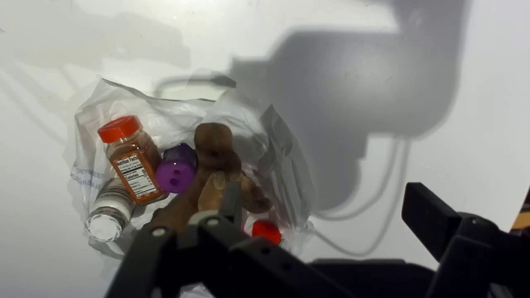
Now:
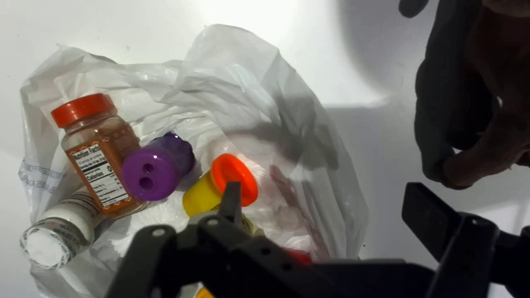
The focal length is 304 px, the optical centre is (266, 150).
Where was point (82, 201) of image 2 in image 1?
[121, 194]
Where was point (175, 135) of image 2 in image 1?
[187, 146]
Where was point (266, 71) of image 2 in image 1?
[262, 114]
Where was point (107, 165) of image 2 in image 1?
[142, 169]
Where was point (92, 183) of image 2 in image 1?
[129, 181]
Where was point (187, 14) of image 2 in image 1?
[199, 62]
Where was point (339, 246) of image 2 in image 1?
[297, 216]
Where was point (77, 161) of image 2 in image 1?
[119, 166]
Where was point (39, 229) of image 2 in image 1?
[101, 216]
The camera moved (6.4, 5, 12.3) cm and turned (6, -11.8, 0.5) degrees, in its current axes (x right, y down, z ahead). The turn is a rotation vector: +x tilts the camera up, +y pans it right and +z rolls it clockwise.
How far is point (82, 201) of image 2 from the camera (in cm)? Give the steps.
Match in image 1: (121, 194)
Lens distortion: small
With the camera's turn undone = (121, 194) rotated by (-6, 11.8, -0.5) degrees = (190, 224)
Parallax in x = 190 - 82 = 108 px
Pixels from centre = 190 - 266 = -76 px
Depth = (focal length · move right - pixels from centre · move ahead) / parallax = (304 · 6.4 - (-76) · 12.3) / 108 = (1945.6 - (-934.8)) / 108 = 2880.4 / 108 = 26.7 cm
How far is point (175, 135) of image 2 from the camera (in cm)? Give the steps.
Match in image 1: (187, 146)
Lens distortion: small
With the camera's turn undone = (187, 146) rotated by (-6, 11.8, -0.5) degrees = (251, 178)
Parallax in x = 251 - 175 = 76 px
Pixels from centre = 251 - 266 = -15 px
Depth = (focal length · move right - pixels from centre · move ahead) / parallax = (304 · 6.4 - (-15) · 12.3) / 76 = (1945.6 - (-184.5)) / 76 = 2130.1 / 76 = 28.0 cm
